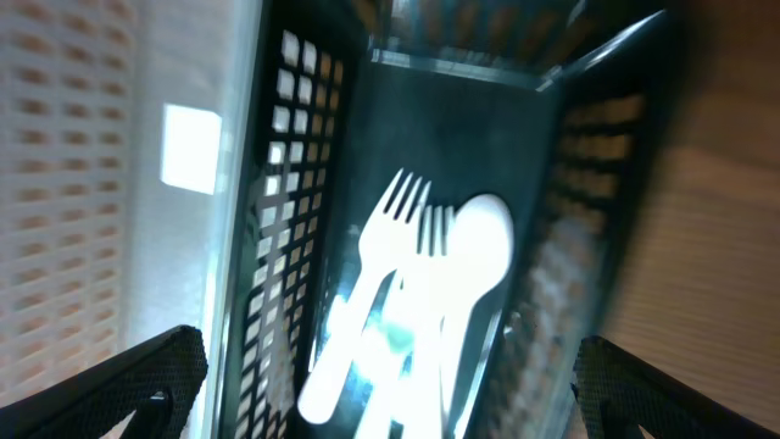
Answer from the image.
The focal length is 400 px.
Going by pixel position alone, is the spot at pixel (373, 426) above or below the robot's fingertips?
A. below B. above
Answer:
A.
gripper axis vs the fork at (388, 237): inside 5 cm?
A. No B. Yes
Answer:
B.
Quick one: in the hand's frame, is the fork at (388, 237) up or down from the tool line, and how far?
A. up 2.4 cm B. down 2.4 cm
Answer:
B.
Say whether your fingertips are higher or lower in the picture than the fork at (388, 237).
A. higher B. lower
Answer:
B.
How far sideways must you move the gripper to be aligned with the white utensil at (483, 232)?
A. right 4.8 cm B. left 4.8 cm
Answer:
A.
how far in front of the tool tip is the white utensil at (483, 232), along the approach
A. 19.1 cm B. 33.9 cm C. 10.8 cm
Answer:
C.
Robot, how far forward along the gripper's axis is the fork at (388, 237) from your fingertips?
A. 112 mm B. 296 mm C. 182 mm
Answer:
A.
